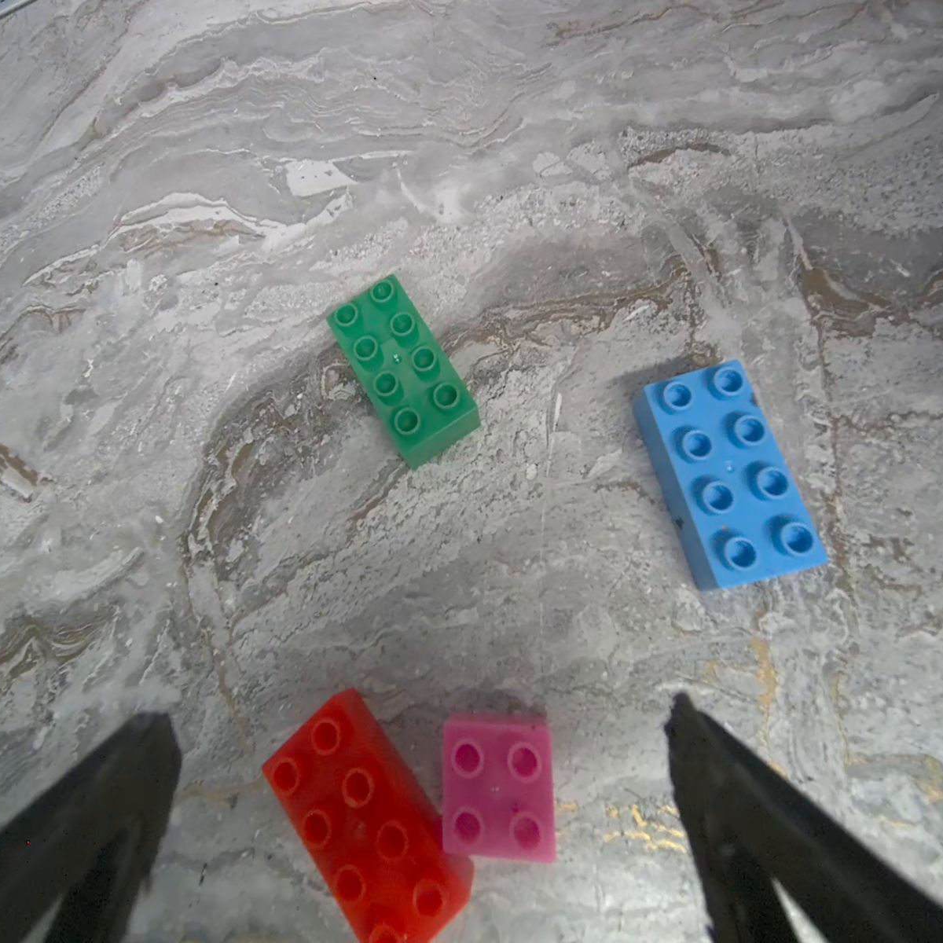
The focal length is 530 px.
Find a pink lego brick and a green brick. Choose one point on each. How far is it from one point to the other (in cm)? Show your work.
Pink lego brick: pixel (498, 751), depth: about 15.4 cm
Green brick: pixel (420, 394), depth: about 19.2 cm
Gap in the image plane: about 10.4 cm
Depth gap = 19.2 - 15.4 = 3.8 cm
Straight-line distance = sqrt(gap in the image plane^2 + depth gap^2) = sqrt(10.4^2 + 3.8^2) = 11.1 cm
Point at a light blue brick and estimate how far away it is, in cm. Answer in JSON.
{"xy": [744, 525], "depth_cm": 16.0}
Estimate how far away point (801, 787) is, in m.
0.154
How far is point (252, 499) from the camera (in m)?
0.212
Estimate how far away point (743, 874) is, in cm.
8.1
